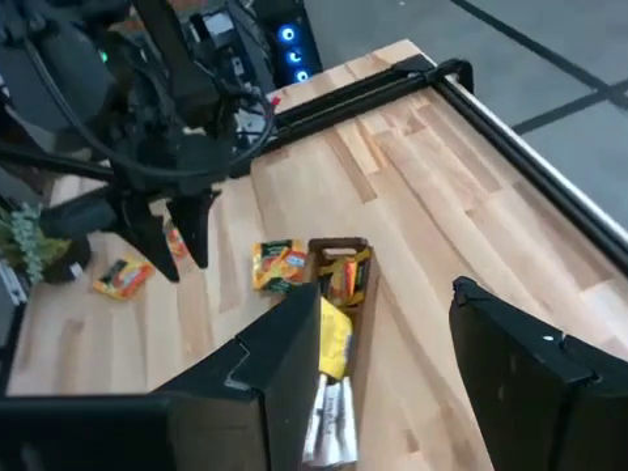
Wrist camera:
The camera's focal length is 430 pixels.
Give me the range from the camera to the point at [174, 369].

The point at [174, 369] sits about 0.522 m away.

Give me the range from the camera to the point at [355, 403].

The point at [355, 403] sits about 0.403 m away.

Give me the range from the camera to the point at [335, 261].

The point at [335, 261] sits about 0.502 m away.

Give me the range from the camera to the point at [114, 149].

The point at [114, 149] sits about 0.341 m away.

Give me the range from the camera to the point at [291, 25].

The point at [291, 25] sits about 2.116 m away.

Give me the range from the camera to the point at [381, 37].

The point at [381, 37] sits about 2.748 m away.

